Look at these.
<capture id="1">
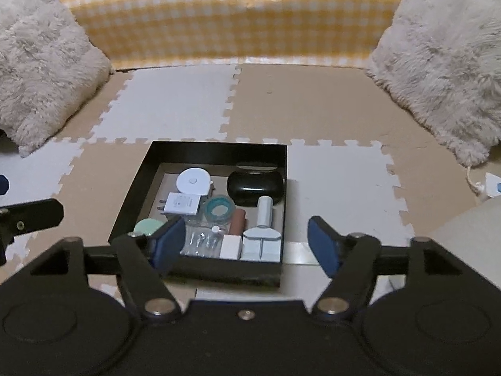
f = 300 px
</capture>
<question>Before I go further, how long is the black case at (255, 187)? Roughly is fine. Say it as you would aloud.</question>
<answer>Eight centimetres.</answer>
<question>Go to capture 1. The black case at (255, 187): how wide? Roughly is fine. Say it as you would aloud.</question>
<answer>Five centimetres.</answer>
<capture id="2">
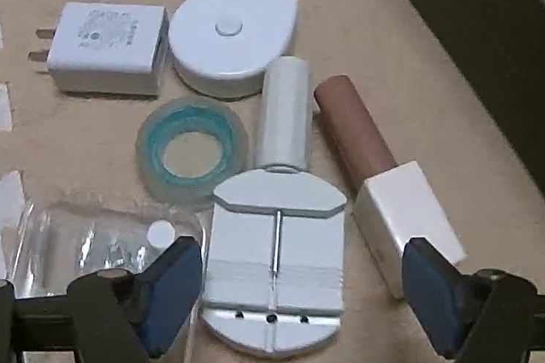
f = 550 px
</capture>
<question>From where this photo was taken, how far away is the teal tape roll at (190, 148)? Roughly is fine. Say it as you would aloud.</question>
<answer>Twenty-two centimetres.</answer>
